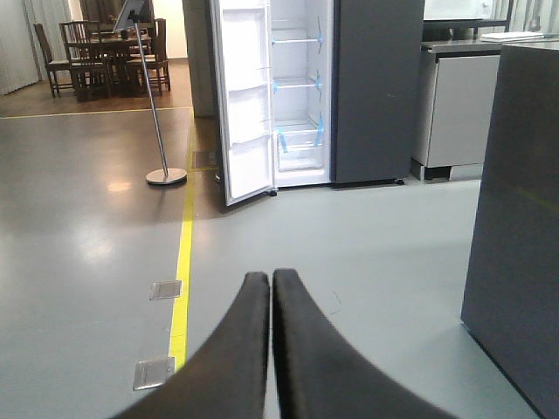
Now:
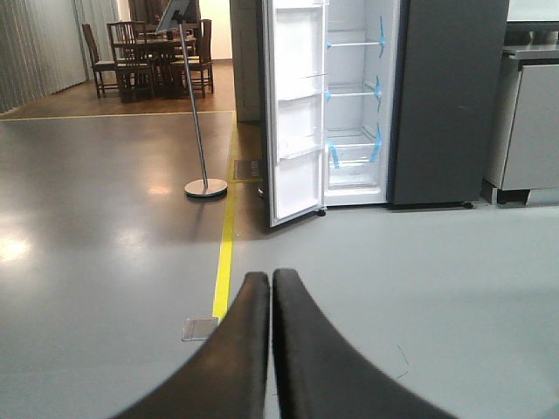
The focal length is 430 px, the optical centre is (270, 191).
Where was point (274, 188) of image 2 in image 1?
[229, 170]
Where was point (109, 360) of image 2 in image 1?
[84, 319]
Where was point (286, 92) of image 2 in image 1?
[236, 83]
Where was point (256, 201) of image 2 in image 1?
[214, 186]
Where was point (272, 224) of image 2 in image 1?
[228, 203]
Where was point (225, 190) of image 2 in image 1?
[185, 178]
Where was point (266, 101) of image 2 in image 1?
[218, 92]
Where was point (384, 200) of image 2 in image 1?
[328, 180]
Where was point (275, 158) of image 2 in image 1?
[228, 143]
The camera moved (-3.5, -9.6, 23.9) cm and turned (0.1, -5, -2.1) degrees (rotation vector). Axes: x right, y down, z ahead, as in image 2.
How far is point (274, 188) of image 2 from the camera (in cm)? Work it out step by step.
In image 1: (229, 170)
Lens distortion: small
Corrected for the turn = (229, 170) rotated by (-0.1, 5, 2.1) degrees = (267, 170)
Parallax in y = 170 − 188 = -18 px
Pixels from centre = 170 − 191 = -21 px
Depth = (focal length × move down − pixels from centre × move ahead) / parallax = (430 × (-9.6) − (-21) × 23.9) / (-18) = (-4128 − (-501.9)) / (-18) = -3626.1 / (-18) = 201.4 cm
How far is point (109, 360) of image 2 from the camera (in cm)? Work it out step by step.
In image 1: (84, 319)
Lens distortion: small
Corrected for the turn = (84, 319) rotated by (-0.1, 5, 2.1) degrees = (123, 310)
Parallax in y = 310 − 360 = -50 px
Pixels from centre = 310 − 191 = 119 px
Depth = (focal length × move down − pixels from centre × move ahead) / parallax = (430 × (-9.6) − 119 × 23.9) / (-50) = (-4128 − 2844.1) / (-50) = -6972.1 / (-50) = 139.4 cm
